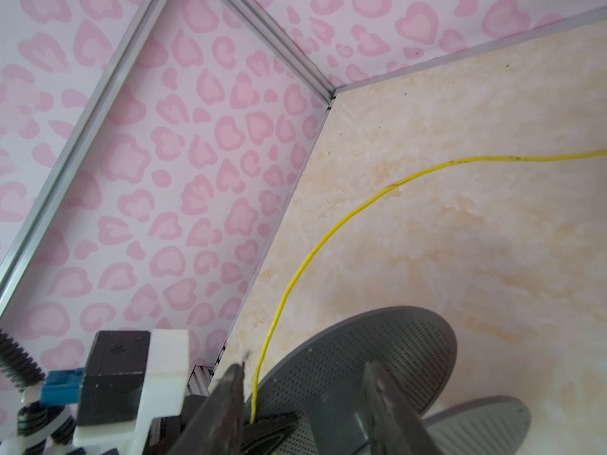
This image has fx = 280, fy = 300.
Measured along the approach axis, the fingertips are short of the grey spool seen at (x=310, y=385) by 6 cm.
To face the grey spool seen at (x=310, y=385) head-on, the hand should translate 1 cm to the right and 10 cm down.
